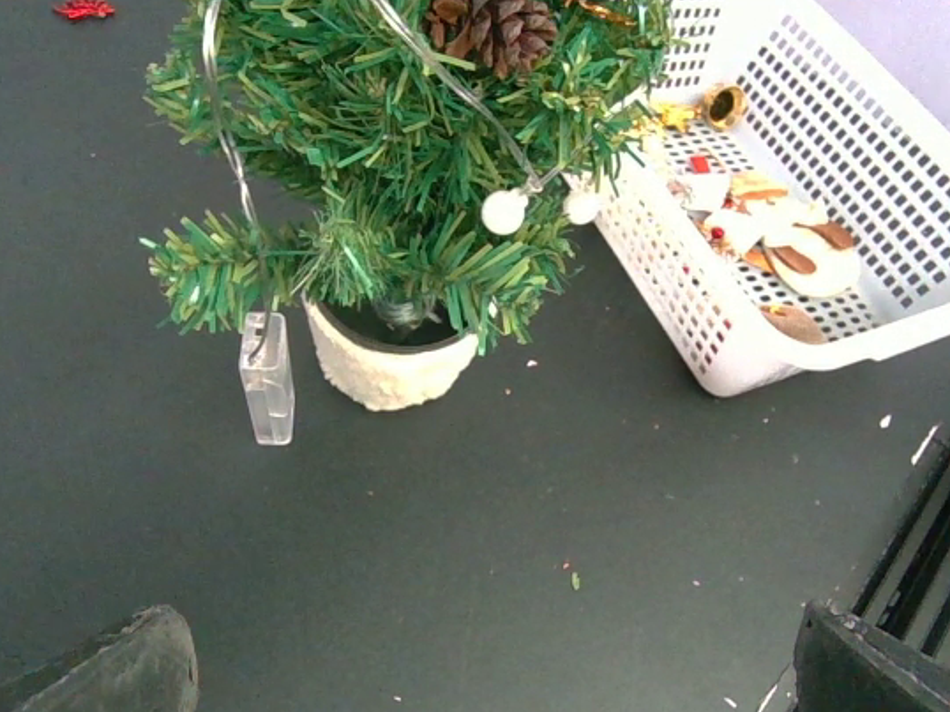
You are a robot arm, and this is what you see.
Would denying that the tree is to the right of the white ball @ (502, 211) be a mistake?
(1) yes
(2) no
2
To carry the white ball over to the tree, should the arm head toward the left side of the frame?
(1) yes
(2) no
1
